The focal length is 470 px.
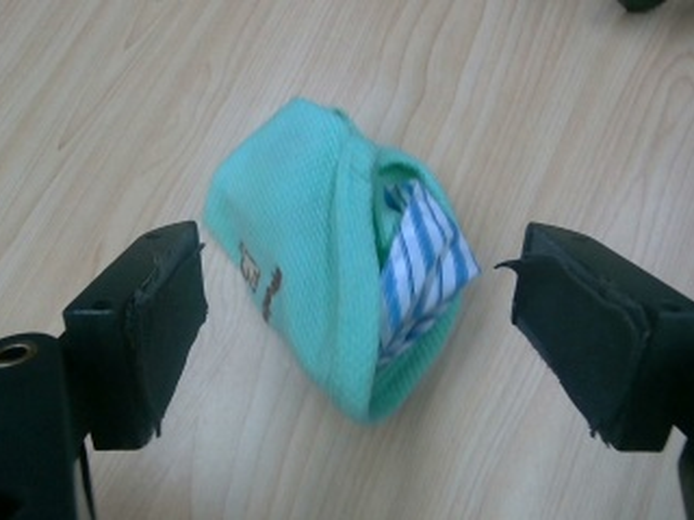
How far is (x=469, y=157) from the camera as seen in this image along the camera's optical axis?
0.756ft

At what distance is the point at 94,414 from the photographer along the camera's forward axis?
73 millimetres

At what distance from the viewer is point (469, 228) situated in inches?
8.66

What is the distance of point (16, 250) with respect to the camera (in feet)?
0.842

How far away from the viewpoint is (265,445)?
20.4 centimetres

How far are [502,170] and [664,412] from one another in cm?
16.7

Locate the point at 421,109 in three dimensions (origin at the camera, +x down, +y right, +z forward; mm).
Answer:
(-77, 38, 242)

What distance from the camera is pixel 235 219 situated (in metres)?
0.214

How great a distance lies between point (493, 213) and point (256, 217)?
0.354ft

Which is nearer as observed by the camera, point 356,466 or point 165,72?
point 356,466

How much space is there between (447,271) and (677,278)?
0.106 m

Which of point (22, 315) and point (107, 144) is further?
point (107, 144)

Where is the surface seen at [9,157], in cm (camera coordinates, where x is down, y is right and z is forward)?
(-6.3, -20.7, 27.8)

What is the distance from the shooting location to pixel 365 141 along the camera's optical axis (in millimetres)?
189

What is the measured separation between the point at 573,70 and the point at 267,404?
0.218 meters

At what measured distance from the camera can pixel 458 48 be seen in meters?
0.250

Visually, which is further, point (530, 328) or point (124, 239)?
point (124, 239)

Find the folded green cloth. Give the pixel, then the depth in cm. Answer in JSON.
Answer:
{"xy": [332, 269], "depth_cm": 17.4}
